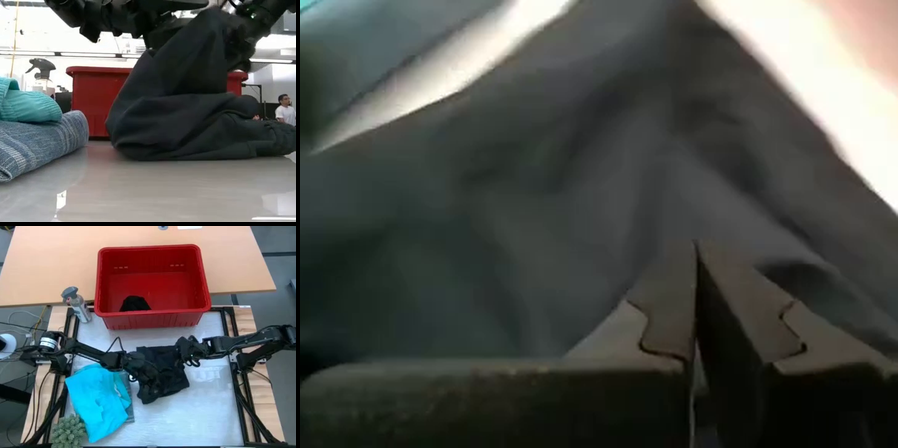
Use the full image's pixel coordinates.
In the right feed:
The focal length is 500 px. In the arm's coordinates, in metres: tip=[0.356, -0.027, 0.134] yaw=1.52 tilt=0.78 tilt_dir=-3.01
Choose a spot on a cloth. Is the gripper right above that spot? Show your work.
Cloth: at (673, 126)
Going straight down, the gripper lands at: (715, 325)
Error right in the picture ≈ -0.018 m
Error up in the picture ≈ 0.105 m
Picture right, in the arm's axes = (cos(yaw), sin(yaw)) = (cos(1.52), sin(1.52)) = (0.051, 0.999)
Picture up, in the arm's axes = (-sin(yaw), cos(yaw)) = (-0.999, 0.051)
Move = error right × picture right + error up × picture up = -0.018 × (0.051, 0.999) + 0.105 × (-0.999, 0.051) = (-0.106, -0.013) m
New position = tip + move = (0.356, -0.027) + (-0.106, -0.013) = (0.250, -0.040) m
Length of the move = √((-0.106)² + (-0.013)²) = 0.107 m
Lined up (within 0.02 m)? 0.107 ≥ 0.02, so no
